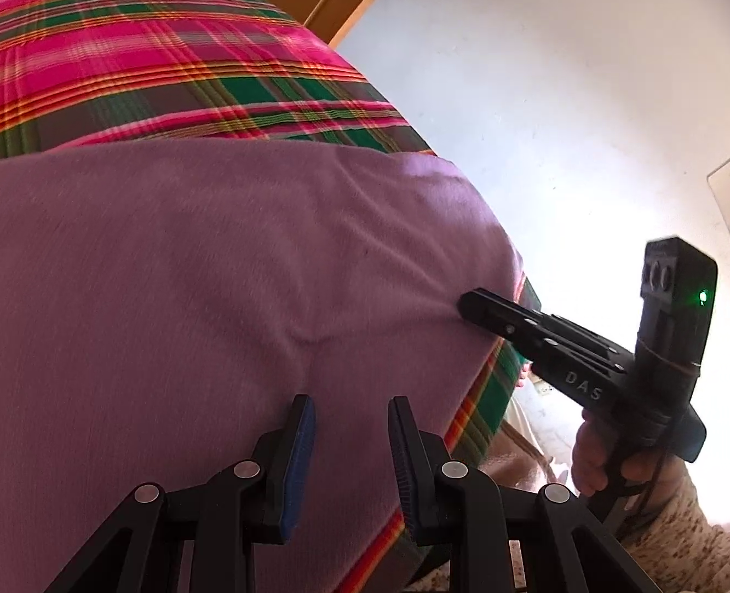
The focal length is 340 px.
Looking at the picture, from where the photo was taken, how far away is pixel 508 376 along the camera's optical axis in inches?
9.26

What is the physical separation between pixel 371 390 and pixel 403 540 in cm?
7.7

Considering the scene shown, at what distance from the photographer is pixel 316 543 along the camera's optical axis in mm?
105

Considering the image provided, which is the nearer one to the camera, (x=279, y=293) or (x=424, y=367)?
(x=279, y=293)

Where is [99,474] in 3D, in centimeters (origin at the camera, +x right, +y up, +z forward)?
(-8.6, -5.6, 7.2)

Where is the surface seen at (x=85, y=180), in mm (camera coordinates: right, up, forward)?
(-118, 52, 102)

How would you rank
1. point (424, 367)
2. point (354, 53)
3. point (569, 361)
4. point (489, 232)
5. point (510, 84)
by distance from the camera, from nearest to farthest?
point (569, 361), point (424, 367), point (489, 232), point (510, 84), point (354, 53)

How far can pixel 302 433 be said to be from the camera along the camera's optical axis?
3.78 inches

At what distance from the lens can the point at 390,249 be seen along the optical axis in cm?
20.0

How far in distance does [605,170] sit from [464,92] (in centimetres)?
51.0

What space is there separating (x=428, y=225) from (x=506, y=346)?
0.11 meters

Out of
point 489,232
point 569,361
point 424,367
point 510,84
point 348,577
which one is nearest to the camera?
point 348,577

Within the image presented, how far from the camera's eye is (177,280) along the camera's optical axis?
117mm

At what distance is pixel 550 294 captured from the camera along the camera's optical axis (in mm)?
1072

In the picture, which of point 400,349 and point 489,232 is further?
point 489,232

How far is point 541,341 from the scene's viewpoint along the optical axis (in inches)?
6.12

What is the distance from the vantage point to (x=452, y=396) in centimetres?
18.1

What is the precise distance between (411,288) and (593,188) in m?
1.01

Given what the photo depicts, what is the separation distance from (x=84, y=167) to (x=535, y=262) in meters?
1.20

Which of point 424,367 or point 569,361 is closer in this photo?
point 569,361

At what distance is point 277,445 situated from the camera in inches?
3.51

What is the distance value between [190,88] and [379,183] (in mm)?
158

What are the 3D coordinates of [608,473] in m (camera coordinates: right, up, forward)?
(0.162, -0.112, 0.156)
